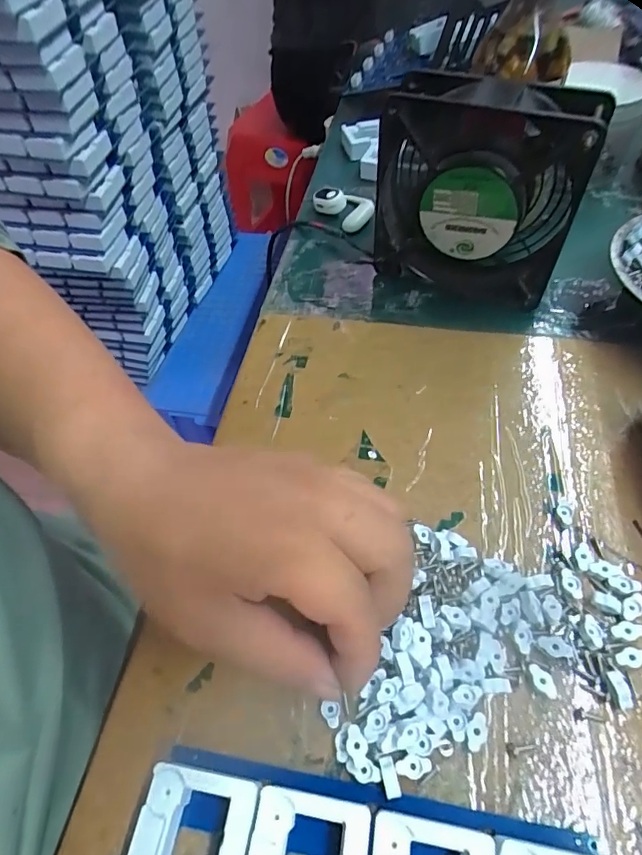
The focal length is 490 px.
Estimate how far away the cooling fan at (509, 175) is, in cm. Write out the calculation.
Opposite edges: (504, 81), (458, 296)
Physical span ≈ 14.0 cm
Apparent span = √((504 − 458)² + (296 − 81)²) = 220 px
Distance = focal length × physical span / apparent span = 490 × 14.0 / 220 = 31.2 cm
